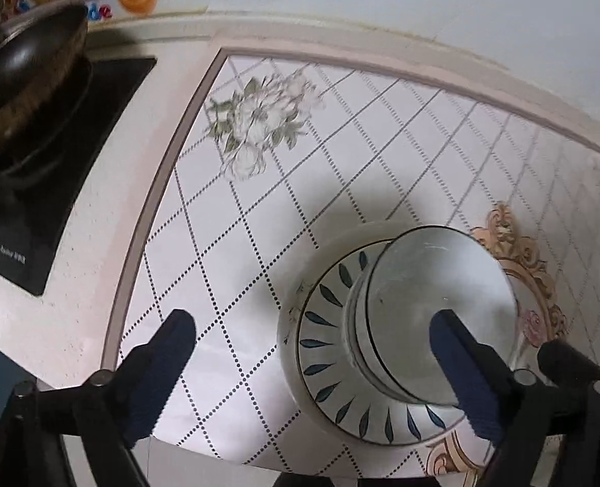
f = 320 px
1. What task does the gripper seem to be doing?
It seems to be picking up or stacking bowls on a plate.
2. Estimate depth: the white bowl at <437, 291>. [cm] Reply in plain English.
From where the picture was taken, the white bowl at <437, 291> is about 19.4 centimetres away.
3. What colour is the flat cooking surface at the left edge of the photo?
Black
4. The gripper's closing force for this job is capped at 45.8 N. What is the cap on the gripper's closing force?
45.8 N
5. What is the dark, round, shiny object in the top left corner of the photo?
It is a frying pan or wok.
